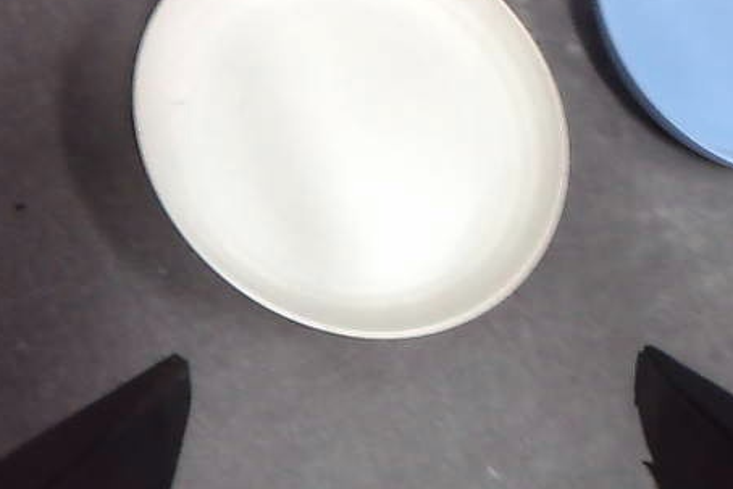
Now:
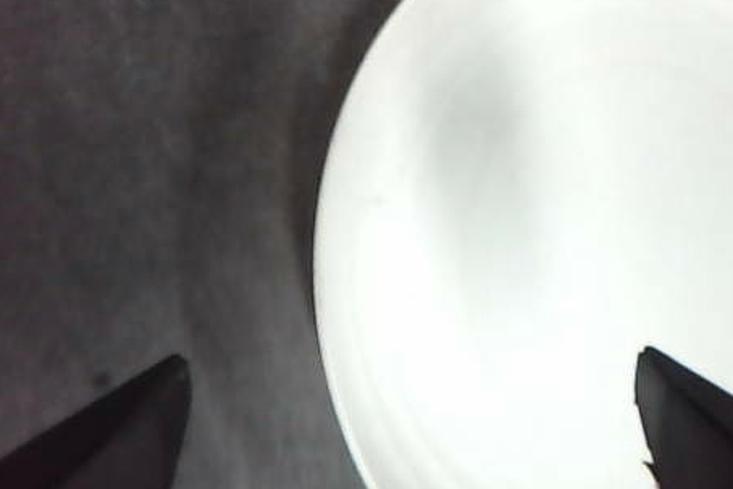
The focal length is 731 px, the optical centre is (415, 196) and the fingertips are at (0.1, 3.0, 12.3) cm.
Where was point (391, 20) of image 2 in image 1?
out of view
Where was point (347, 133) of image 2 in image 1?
[149, 57]
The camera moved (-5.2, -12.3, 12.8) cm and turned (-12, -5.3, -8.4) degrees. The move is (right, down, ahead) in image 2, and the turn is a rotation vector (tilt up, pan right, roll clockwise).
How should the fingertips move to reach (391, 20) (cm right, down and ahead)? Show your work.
Match in image 1: out of view, so can't triangulate
Depth by eye: about 17.0 cm
Right of the camera = (x - centre x) * depth / focal length = (391 - 415) * 17.0 / 731 = -0.6 cm
Down from the camera = (y - centre y) * depth / focal length = (20 - 196) * 17.0 / 731 = -4.1 cm
Offset = (right, down, depth) - fingertips = (-0.6, -4.1, 17.0) - (0.1, 3.0, 12.3) = (-0.7, -7.1, 4.7) cm
Between the fingers? no
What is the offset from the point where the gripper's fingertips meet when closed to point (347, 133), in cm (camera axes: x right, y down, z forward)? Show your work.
Match in image 1: (149, 57)
Lens distortion: small
Corrected for the turn = (149, 57) rotated by (12, 5.3, 8.4) degrees = (243, -139)
Parallax in y = -139 - 133 = -272 px
Pixels from centre = -139 - 196 = -335 px
Depth = (focal length * move down - pixels from centre * move ahead) / parallax = (731 * (-12.3) - (-335) * 12.8) / (-272) = (-8991.3 - (-4288)) / (-272) = -4703.3 / (-272) = 17.3 cm
Right of the camera = (x - centre x) * depth / focal length = (347 - 415) * 17.3 / 731 = -1.6 cm
Down from the camera = (y - centre y) * depth / focal length = (133 - 196) * 17.3 / 731 = -1.5 cm
Offset = (right, down, depth) - fingertips = (-1.6, -1.5, 17.3) - (0.1, 3.0, 12.3) = (-1.7, -4.5, 5.0) cm
Between the fingers? no
